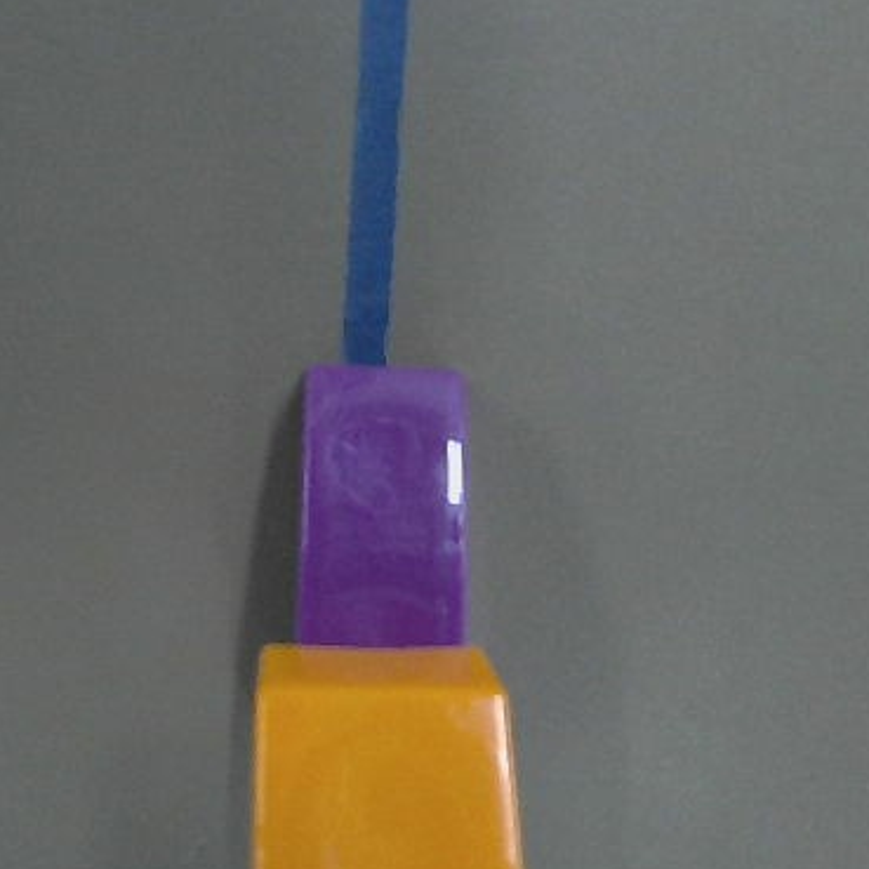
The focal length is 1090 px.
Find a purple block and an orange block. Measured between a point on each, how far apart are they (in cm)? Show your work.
Purple block: pixel (385, 429), depth ≈ 20.9 cm
Orange block: pixel (389, 853), depth ≈ 14.0 cm
Gap in the image plane ≈ 5.2 cm
Depth gap = 20.9 − 14.0 = 6.9 cm
Straight-line distance = √(gap in the image plane² + depth gap²) = √(5.2² + 6.9²) = 8.6 cm
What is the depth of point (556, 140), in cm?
23.1
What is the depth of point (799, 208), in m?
0.23
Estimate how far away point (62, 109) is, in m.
0.23
